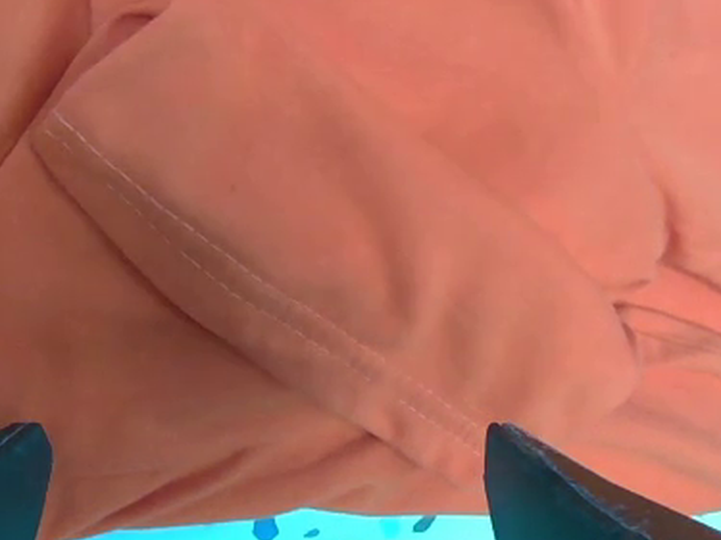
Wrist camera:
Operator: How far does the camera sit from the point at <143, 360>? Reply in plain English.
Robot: Roughly 166 millimetres.
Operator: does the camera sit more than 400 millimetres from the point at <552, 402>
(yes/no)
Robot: no
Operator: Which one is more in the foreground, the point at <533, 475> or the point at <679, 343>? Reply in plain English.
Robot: The point at <533, 475>, by the look of it.
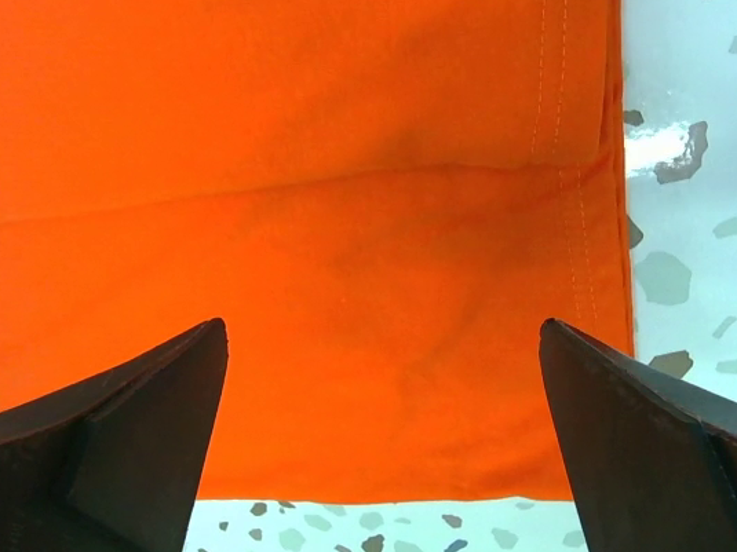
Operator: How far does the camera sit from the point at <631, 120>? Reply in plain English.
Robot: Roughly 175 millimetres.
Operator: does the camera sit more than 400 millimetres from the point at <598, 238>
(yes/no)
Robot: no
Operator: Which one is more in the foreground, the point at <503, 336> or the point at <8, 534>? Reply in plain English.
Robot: The point at <8, 534>, by the look of it.
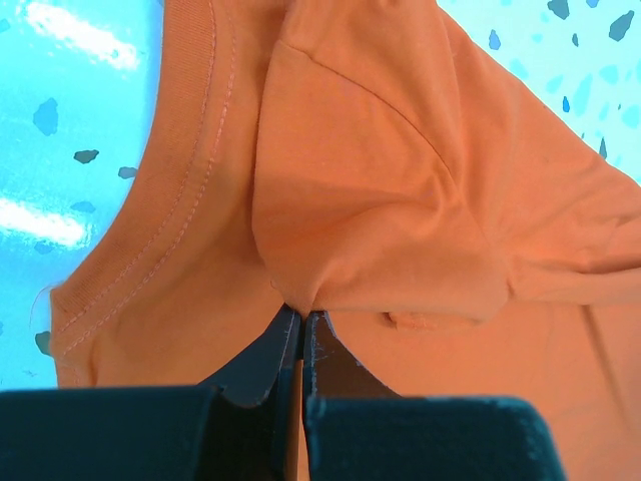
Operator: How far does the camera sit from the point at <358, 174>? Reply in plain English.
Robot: Roughly 198 millimetres.
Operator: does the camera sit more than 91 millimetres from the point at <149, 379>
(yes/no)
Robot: yes
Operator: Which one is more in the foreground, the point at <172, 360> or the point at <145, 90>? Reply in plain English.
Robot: The point at <145, 90>, by the look of it.
